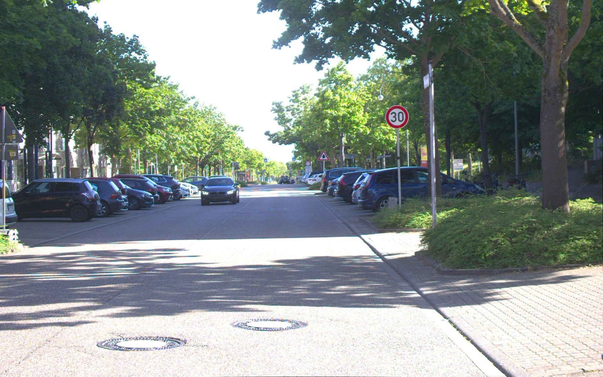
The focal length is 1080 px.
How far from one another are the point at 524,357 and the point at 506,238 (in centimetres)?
653

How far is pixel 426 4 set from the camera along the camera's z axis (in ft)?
116

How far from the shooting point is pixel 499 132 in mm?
56280

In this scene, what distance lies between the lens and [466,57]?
31.1 m

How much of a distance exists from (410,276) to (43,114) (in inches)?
1031

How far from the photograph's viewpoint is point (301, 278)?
16.0 m

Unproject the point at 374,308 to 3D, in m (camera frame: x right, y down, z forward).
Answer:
(0.87, 1.42, 12.37)

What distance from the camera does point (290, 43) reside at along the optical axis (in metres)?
28.7

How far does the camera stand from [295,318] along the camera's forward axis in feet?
37.7

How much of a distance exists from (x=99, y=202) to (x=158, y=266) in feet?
63.6

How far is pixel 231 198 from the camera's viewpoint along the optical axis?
54722 mm

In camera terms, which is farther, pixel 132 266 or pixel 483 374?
pixel 132 266

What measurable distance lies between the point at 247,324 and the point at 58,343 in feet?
6.81

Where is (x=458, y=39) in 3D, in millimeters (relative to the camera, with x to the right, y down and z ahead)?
(4225, -3835, 28695)

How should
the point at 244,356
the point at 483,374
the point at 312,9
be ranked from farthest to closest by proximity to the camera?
1. the point at 312,9
2. the point at 244,356
3. the point at 483,374

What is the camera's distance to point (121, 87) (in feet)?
201

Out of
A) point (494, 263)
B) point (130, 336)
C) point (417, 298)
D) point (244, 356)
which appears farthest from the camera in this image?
point (494, 263)

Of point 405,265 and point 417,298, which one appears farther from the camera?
point 405,265

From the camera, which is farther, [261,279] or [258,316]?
[261,279]

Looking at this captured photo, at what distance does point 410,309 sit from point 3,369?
17.4 feet

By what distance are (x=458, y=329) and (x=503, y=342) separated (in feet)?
3.95

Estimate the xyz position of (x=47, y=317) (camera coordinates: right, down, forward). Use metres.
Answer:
(-2.73, 1.43, 11.63)

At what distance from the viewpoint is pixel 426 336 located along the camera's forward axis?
10.4 metres
